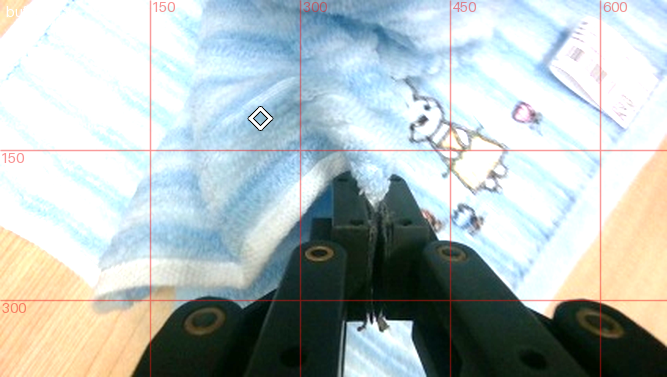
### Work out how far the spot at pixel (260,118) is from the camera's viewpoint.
From where the picture was taken, the spot at pixel (260,118) is about 11.7 centimeters away.

